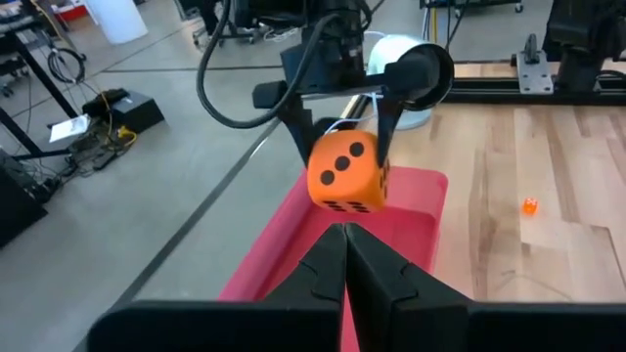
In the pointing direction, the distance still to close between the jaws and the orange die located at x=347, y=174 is 21.5 centimeters.
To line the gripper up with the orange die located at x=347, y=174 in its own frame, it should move 2.2 centimeters to the right and 5.3 centimeters down.
